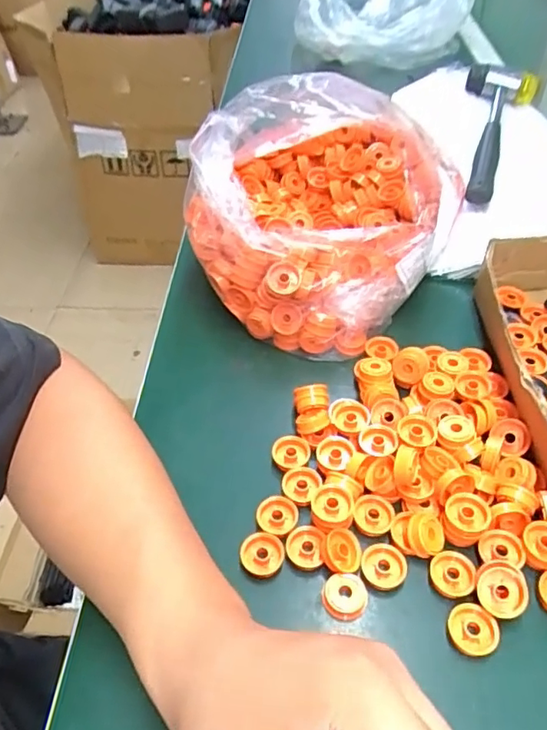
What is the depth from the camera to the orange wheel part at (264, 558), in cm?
33.5
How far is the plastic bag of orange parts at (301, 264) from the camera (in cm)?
46.9
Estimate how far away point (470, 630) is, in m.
0.298
